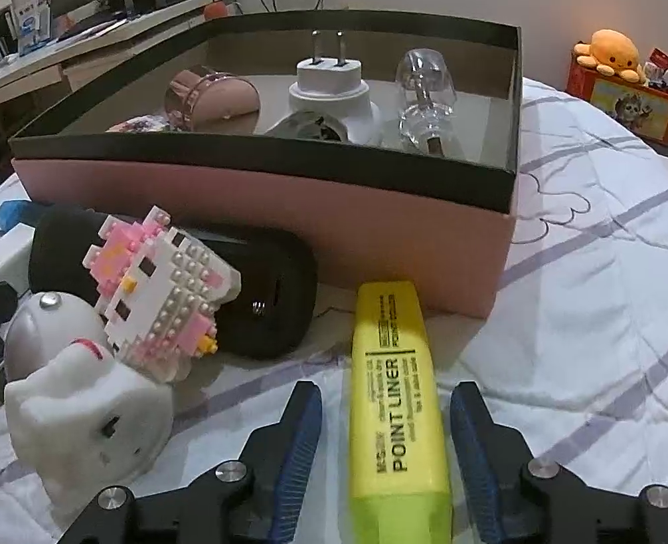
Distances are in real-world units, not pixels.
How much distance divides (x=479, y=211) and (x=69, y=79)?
1.28 m

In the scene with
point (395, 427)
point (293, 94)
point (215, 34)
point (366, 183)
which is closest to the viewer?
point (395, 427)

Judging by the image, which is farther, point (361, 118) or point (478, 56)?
point (478, 56)

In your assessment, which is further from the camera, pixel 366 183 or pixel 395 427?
pixel 366 183

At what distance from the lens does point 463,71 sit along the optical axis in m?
0.27

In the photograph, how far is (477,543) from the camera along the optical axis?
0.269ft

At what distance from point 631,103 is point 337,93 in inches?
42.48

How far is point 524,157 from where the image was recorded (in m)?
0.21

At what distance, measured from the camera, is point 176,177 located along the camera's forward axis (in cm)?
14.5

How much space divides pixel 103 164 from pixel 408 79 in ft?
0.52

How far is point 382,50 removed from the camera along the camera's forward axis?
29.0 cm

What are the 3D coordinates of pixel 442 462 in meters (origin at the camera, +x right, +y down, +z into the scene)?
(0.025, 0.045, 0.088)

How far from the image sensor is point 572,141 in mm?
219

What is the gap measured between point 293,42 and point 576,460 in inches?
13.77

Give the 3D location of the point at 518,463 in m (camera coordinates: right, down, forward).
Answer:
(0.038, 0.040, 0.073)

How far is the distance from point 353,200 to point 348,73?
3.00 inches

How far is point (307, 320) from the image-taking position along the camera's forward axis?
13.5 centimetres

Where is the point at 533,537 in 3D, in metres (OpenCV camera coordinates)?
(0.035, 0.049, 0.057)

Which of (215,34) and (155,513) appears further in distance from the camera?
(215,34)

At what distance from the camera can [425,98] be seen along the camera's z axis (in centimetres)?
20.3

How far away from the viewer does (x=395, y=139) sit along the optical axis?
0.727 feet

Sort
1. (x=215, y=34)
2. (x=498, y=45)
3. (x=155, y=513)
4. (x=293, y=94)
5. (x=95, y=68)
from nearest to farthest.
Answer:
(x=155, y=513)
(x=293, y=94)
(x=498, y=45)
(x=215, y=34)
(x=95, y=68)

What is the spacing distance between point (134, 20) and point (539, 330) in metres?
1.14
